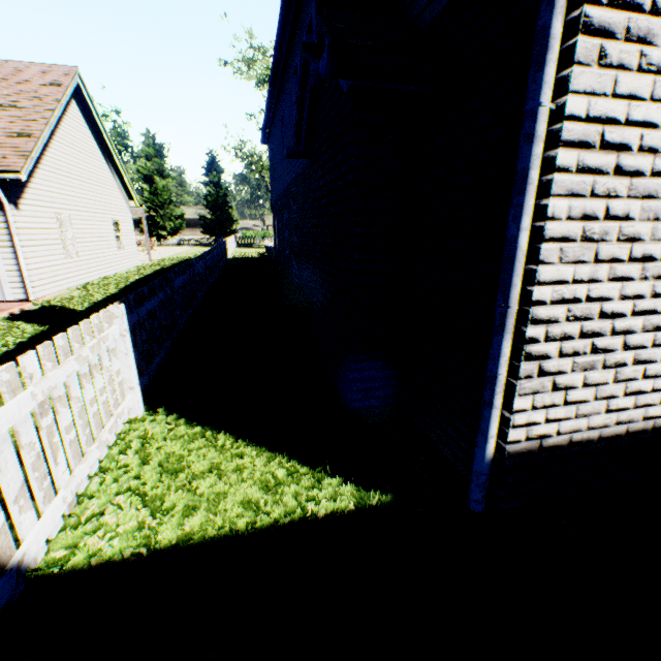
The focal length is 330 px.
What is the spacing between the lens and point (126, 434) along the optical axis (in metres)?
3.53

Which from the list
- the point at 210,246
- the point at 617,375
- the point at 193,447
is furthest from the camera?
the point at 210,246

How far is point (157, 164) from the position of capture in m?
40.7

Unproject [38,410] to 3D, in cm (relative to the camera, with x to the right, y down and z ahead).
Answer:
(-192, 53, 218)

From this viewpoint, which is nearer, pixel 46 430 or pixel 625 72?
pixel 625 72

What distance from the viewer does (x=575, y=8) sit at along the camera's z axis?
154 centimetres

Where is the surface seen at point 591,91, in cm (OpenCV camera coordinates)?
(128, -118, 163)

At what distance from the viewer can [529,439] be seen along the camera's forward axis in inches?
87.1

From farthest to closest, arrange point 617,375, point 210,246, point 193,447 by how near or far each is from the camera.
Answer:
point 210,246 > point 193,447 > point 617,375

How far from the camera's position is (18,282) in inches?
381

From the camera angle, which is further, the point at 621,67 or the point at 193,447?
the point at 193,447

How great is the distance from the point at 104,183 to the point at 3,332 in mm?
11426

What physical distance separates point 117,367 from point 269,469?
1.95m

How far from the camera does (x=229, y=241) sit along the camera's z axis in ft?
92.1

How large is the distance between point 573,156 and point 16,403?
335 cm

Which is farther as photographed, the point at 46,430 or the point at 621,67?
the point at 46,430

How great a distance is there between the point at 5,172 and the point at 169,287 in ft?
24.1

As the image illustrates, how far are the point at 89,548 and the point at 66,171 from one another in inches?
571

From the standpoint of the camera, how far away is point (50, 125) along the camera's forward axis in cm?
1032

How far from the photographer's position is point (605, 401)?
2283 millimetres

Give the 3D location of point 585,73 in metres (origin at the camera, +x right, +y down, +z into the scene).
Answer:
(1.23, -1.24, 1.59)

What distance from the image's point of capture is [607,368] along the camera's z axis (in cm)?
220

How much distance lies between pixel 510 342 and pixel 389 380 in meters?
1.83
